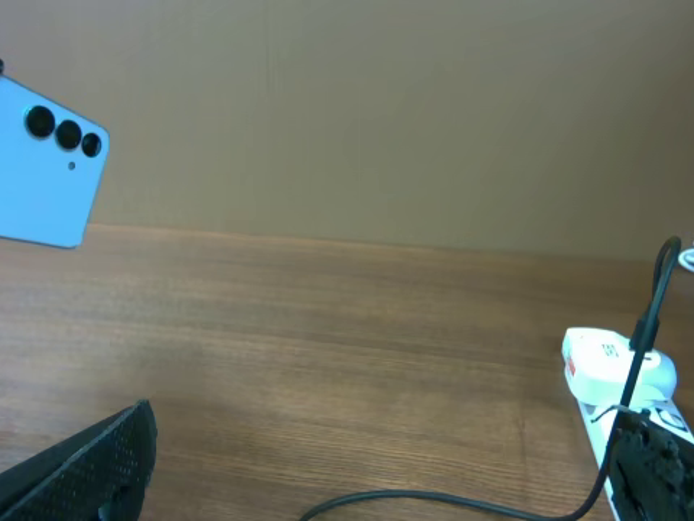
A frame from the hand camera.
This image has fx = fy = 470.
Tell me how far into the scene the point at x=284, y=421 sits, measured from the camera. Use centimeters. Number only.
34.9
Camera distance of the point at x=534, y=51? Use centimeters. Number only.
50.4
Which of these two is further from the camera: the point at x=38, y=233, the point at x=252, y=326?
point at x=252, y=326
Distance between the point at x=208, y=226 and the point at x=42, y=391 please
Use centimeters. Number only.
33.5
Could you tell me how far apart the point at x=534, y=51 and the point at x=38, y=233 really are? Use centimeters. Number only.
49.7
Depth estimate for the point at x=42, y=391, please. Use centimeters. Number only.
38.7
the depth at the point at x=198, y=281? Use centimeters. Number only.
54.8
